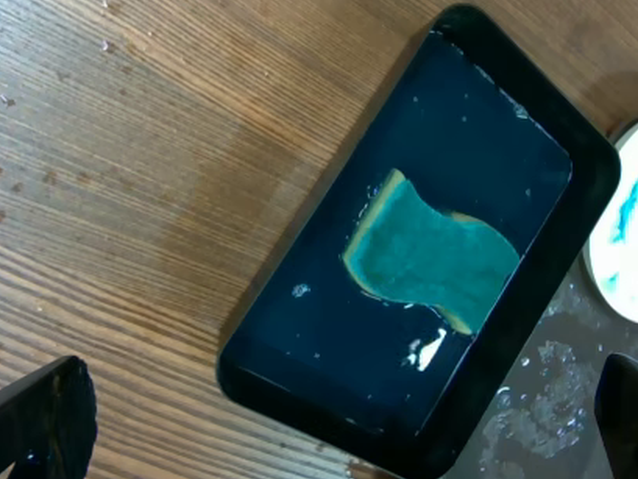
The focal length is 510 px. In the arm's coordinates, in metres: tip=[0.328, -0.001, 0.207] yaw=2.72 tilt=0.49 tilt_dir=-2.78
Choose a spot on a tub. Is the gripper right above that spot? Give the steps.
Tub: at (315, 359)
Going straight down, the gripper lands at: (212, 219)
Gap right in the picture ≈ 0.063 m
Gap up in the picture ≈ -0.097 m
Picture right, in the arm's axes = (cos(yaw), sin(yaw)) = (cos(2.72), sin(2.72)) = (-0.912, 0.409)
Picture up, in the arm's axes = (-sin(yaw), cos(yaw)) = (-0.409, -0.912)
Move = gap right * picture right + gap up * picture up = 0.063 * (-0.912, 0.409) + (-0.097) * (-0.409, -0.912) = (-0.018, 0.114) m
New position = tip + move = (0.328, -0.001) + (-0.018, 0.114) = (0.310, 0.113) m
Distance to move = sqrt((-0.018)^2 + 0.114^2) = 0.115 m
Lined up (within 0.02 m)? 0.115 >= 0.02, so no
